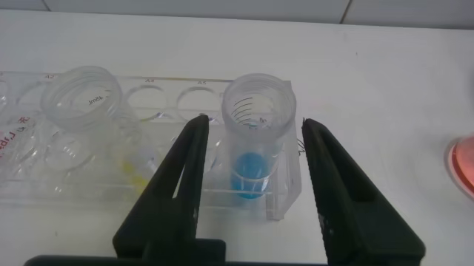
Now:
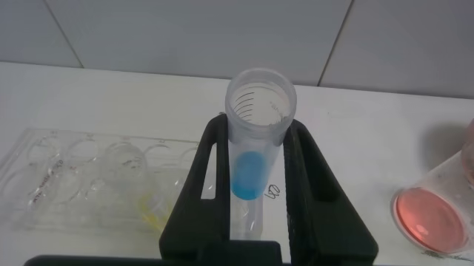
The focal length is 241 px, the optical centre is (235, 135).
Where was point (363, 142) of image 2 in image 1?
[402, 87]
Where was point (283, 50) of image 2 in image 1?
out of view
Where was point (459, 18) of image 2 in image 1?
out of view
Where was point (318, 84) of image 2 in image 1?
[341, 21]
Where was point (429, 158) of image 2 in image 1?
out of view
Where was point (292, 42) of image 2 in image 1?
out of view
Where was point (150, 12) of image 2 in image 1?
out of view
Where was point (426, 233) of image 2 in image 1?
out of view
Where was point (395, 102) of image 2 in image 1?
[437, 40]
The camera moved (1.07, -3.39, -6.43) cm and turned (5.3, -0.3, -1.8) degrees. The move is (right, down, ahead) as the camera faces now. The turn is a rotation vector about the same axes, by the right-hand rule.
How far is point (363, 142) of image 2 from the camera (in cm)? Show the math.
In image 1: (402, 87)
Lens distortion: small
Without the rotation = (402, 87) rotated by (-5.3, 0.3, 1.8) degrees = (403, 115)
Parallax in x = 403 - 363 = 40 px
Pixels from centre = 403 - 235 = 168 px
Depth = (focal length * move right - pixels from centre * move ahead) / parallax = (241 * 1.07 - 168 * (-6.43)) / 40 = (257.87 - (-1080.24)) / 40 = 1338.11 / 40 = 33.5 cm
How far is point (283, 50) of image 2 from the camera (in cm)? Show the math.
In image 1: out of view, so can't triangulate
Depth ≈ 35.2 cm
